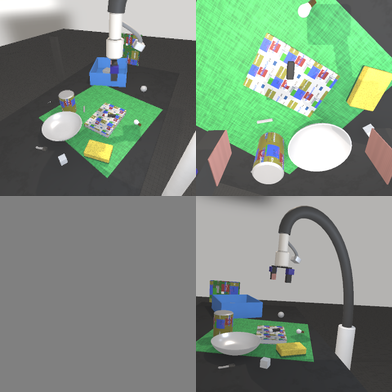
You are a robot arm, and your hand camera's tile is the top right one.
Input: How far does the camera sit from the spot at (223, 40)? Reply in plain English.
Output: Its depth is about 11.8 in.
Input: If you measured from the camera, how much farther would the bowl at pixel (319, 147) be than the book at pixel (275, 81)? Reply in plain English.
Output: Just about 4.4 in.
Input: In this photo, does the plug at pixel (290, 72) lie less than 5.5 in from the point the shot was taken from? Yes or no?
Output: No
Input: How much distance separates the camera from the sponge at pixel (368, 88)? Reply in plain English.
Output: The sponge at pixel (368, 88) sits about 13.2 in away.
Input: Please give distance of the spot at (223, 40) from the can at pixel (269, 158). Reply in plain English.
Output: approx 11.0 in
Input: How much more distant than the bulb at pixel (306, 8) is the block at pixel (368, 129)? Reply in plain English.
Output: My estimate is 5.6 in.
